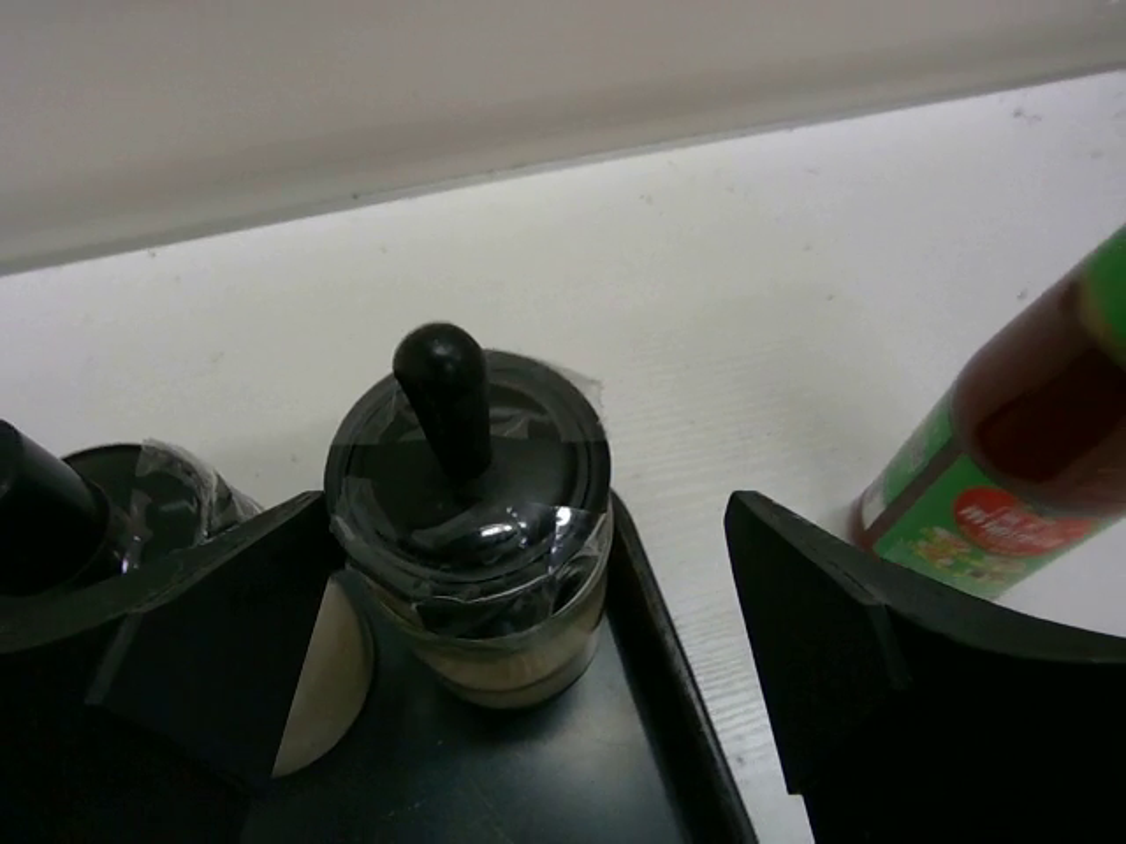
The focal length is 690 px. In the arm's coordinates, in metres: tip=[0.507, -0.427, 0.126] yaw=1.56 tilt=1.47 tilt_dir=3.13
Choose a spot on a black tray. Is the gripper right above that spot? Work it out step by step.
Black tray: at (620, 760)
Going straight down, the gripper lands at: (528, 508)
Error right in the picture ~ 0.026 m
Error up in the picture ~ -0.037 m
Picture right, in the arm's axes = (cos(yaw), sin(yaw)) = (cos(1.56), sin(1.56)) = (0.011, 1.000)
Picture up, in the arm's axes = (-sin(yaw), cos(yaw)) = (-1.000, 0.011)
Move = error right * picture right + error up * picture up = 0.026 * (0.011, 1.000) + (-0.037) * (-1.000, 0.011) = (0.037, 0.026) m
Target = tip + move = (0.507, -0.427) + (0.037, 0.026) = (0.544, -0.401) m
Distance to move = sqrt(0.037**2 + 0.026**2) = 0.045 m
Lined up (within 0.02 m)? 0.045 >= 0.02, so no
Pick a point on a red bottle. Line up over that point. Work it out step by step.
Red bottle: at (1010, 473)
Going straight down, the gripper lands at: (528, 508)
Error right in the picture ~ 0.117 m
Error up in the picture ~ 0.013 m
Picture right, in the arm's axes = (cos(yaw), sin(yaw)) = (cos(1.56), sin(1.56)) = (0.011, 1.000)
Picture up, in the arm's axes = (-sin(yaw), cos(yaw)) = (-1.000, 0.011)
Move = error right * picture right + error up * picture up = 0.117 * (0.011, 1.000) + 0.013 * (-1.000, 0.011) = (-0.012, 0.117) m
Target = tip + move = (0.507, -0.427) + (-0.012, 0.117) = (0.495, -0.310) m
Distance to move = sqrt((-0.012)**2 + 0.117**2) = 0.118 m
Lined up before the move (within 0.02 m)? 0.118 >= 0.02, so no
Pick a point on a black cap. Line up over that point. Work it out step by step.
Black cap: at (53, 514)
Going straight down, the gripper lands at: (528, 508)
Error right in the picture ~ -0.081 m
Error up in the picture ~ -0.017 m
Picture right, in the arm's axes = (cos(yaw), sin(yaw)) = (cos(1.56), sin(1.56)) = (0.011, 1.000)
Picture up, in the arm's axes = (-sin(yaw), cos(yaw)) = (-1.000, 0.011)
Move = error right * picture right + error up * picture up = -0.081 * (0.011, 1.000) + (-0.017) * (-1.000, 0.011) = (0.016, -0.081) m
Target = tip + move = (0.507, -0.427) + (0.016, -0.081) = (0.523, -0.508) m
Distance to move = sqrt(0.016**2 + (-0.081)**2) = 0.083 m
Lined up before the move (within 0.02 m)? 0.083 >= 0.02, so no
